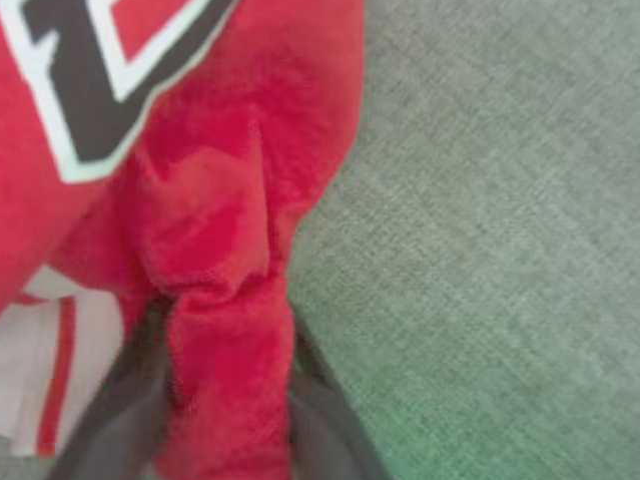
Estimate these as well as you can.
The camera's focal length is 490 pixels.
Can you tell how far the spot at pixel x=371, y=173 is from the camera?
102 mm

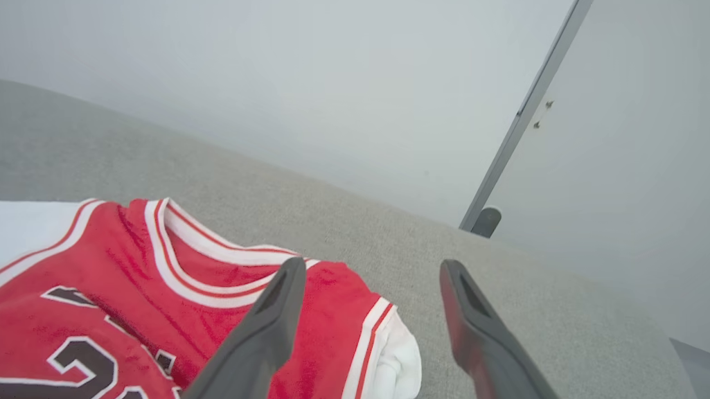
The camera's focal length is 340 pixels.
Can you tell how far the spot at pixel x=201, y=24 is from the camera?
602 mm

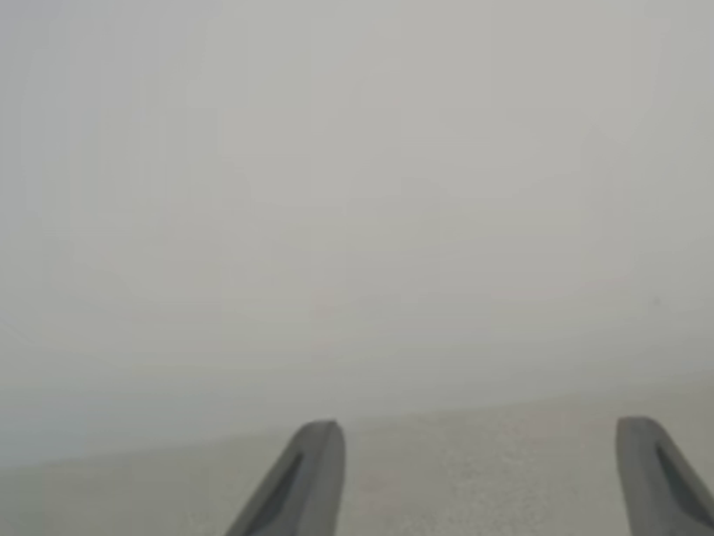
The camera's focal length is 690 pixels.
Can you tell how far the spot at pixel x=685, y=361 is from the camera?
703 mm

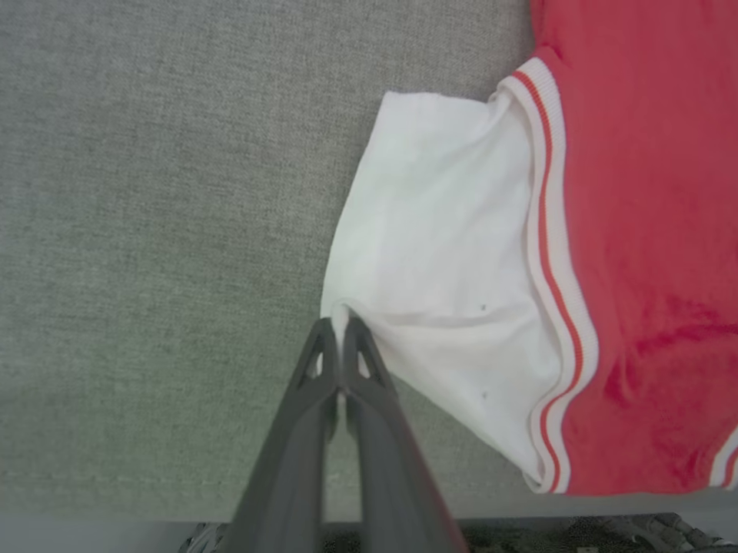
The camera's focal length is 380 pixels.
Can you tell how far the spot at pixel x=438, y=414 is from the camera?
152 mm

